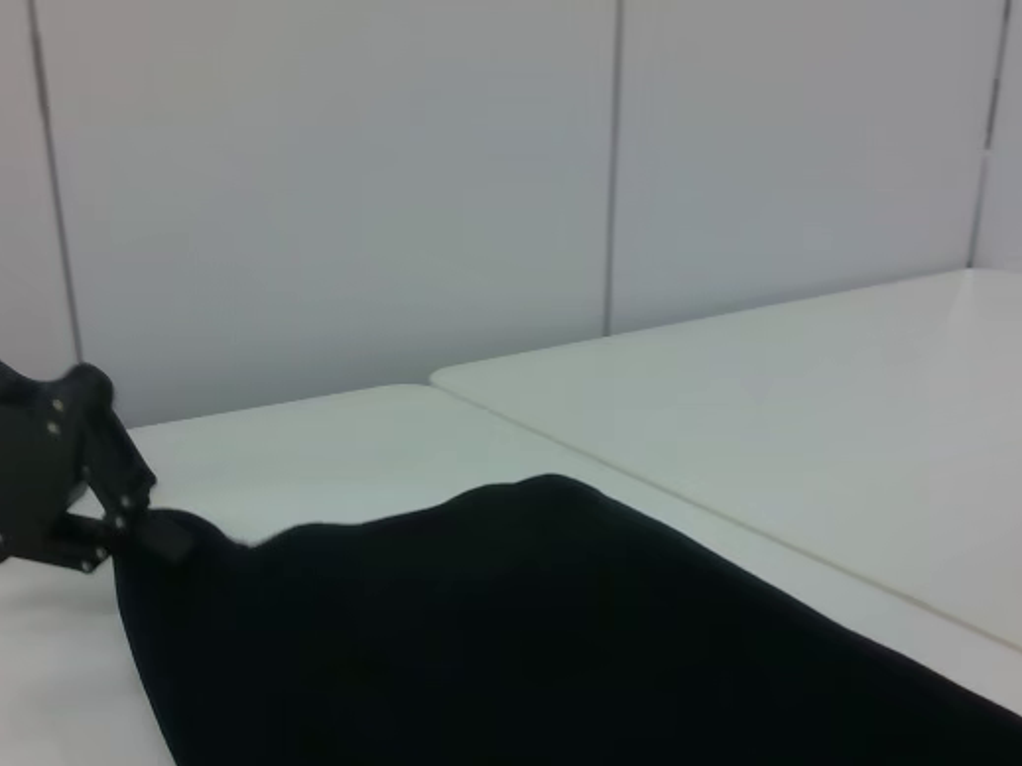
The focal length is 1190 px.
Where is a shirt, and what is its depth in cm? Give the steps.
Location: (583, 731)
Endpoints: (154, 709), (1007, 709)
Apparent span = 1007 − 154 = 853 px
Physical span ≈ 29.6 cm
Distance from the camera = focal length × physical span ÷ apparent span = 1190 × 29.6 ÷ 853 = 41.3 cm
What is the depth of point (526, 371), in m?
0.840
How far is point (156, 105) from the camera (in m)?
0.751
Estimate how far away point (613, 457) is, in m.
0.665
